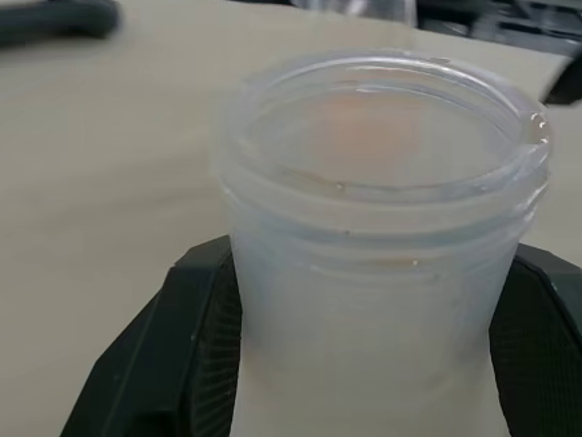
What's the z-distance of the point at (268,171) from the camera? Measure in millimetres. 68 millimetres.
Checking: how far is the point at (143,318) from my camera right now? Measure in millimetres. 68 millimetres.
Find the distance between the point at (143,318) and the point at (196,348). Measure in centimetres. 0.9 centimetres.
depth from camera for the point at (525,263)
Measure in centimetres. 7.6 centimetres.
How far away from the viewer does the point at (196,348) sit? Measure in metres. 0.063 metres.
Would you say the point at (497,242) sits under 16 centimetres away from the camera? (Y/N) Y.
